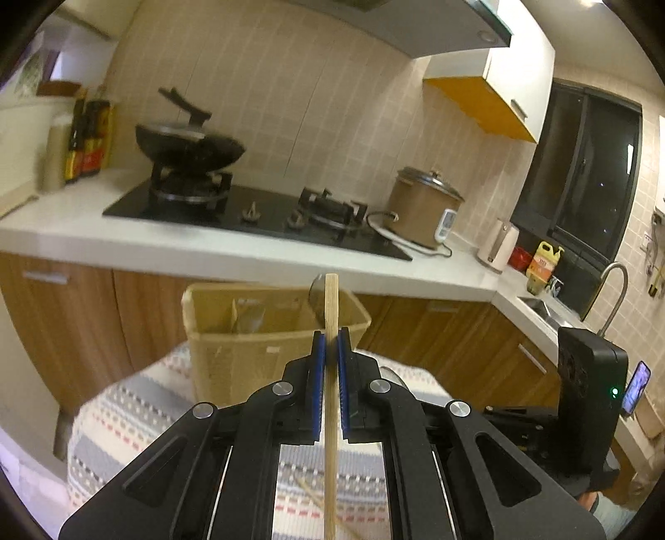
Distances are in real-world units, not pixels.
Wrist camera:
The estimated distance from the spot at (510, 294) to the spot at (407, 190) is 53.8 centimetres.
The Euclidean distance from the spot at (518, 187) to the spot at (237, 359) measures 158.1 centimetres.
Out of the spot at (510, 294) and the spot at (360, 285), the one further from the camera is the spot at (510, 294).
From the viewpoint of this photo, the spot at (237, 359) is 20.8 centimetres away.
The estimated depth of the spot at (489, 327) from the camera is 76.3 centimetres.
From the viewpoint of this photo, the spot at (518, 187) is 112.3 centimetres away.
Between the spot at (407, 190) and the spot at (468, 215), the one more in the foreground is the spot at (407, 190).
The actual distance between the spot at (468, 215) and the spot at (489, 327) is close to 72.2 centimetres.
